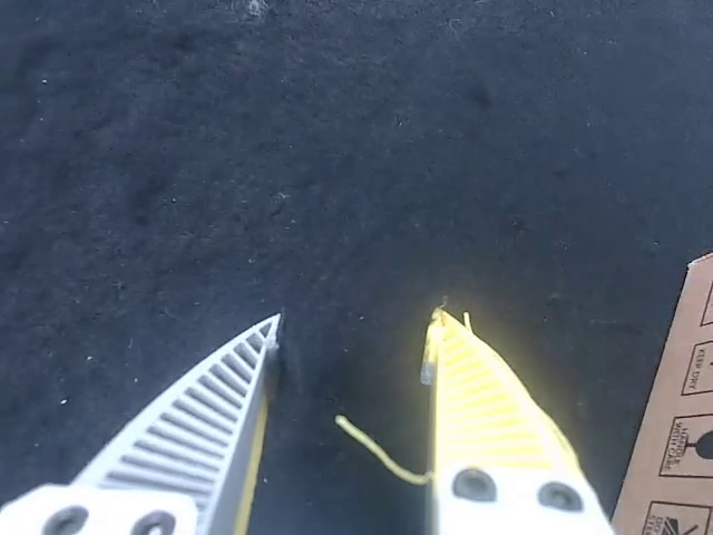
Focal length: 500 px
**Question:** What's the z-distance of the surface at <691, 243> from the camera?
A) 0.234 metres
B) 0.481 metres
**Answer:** A

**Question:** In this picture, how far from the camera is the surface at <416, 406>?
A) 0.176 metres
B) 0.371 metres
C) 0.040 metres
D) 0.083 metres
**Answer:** A

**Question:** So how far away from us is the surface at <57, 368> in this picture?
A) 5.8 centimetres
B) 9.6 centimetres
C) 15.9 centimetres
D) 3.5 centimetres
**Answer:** C

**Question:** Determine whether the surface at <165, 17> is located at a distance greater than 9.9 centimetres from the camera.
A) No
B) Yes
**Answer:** B

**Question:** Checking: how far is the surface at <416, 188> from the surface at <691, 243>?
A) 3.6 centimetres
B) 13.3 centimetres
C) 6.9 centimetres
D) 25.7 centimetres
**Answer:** B

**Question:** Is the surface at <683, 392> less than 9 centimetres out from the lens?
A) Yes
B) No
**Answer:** B

